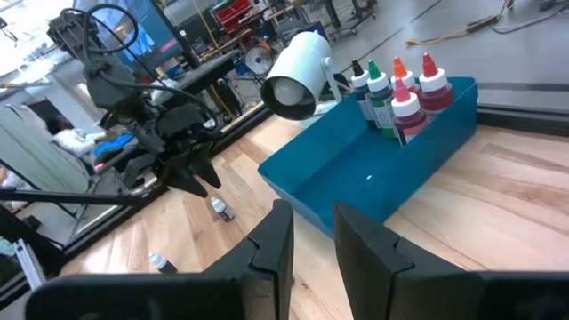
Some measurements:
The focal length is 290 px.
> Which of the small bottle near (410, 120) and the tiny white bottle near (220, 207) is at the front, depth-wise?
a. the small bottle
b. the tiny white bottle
a
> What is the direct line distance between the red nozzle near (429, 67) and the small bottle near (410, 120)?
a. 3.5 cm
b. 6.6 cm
b
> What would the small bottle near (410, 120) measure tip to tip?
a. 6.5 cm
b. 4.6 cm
a
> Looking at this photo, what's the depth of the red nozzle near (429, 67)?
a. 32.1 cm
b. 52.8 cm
a
